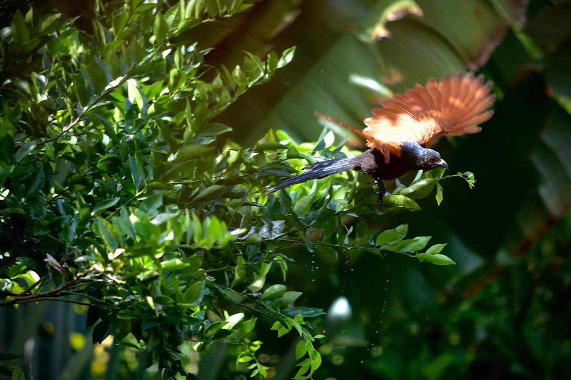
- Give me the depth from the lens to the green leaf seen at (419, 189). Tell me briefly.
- 1.34m or so.
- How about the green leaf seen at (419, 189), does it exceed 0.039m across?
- No.
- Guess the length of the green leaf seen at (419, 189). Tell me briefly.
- It measures roughly 0.06m.
